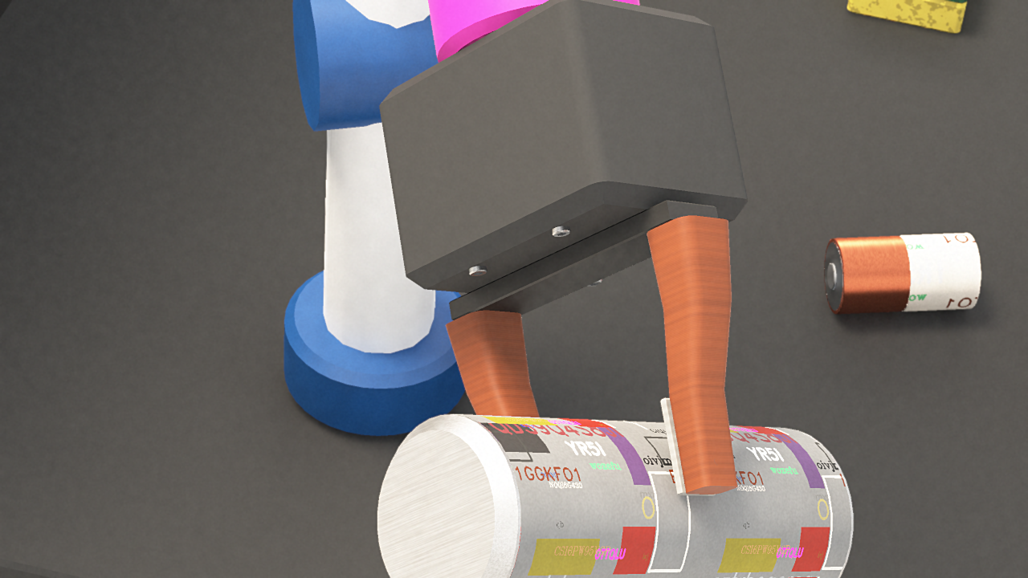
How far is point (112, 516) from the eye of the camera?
100.0cm

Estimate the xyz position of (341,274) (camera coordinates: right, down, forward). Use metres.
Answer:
(-0.068, -0.006, 1.007)

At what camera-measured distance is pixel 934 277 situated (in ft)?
3.601

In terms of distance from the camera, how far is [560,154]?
66.8 centimetres

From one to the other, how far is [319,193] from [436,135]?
0.451m

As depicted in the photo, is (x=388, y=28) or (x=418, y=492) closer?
(x=418, y=492)

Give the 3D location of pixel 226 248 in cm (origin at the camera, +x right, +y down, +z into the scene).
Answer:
(-12.6, -1.8, 112.0)

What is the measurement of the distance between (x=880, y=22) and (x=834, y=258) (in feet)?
0.697

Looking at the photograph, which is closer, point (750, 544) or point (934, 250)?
point (750, 544)

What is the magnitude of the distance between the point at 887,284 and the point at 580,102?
1.496ft

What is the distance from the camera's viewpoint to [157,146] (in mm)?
1168

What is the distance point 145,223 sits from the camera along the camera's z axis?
3.702 feet

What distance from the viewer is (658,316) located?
1.106m

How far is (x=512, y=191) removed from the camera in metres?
0.681

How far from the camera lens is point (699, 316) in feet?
2.166

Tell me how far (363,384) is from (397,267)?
53mm

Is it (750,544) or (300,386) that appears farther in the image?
(300,386)
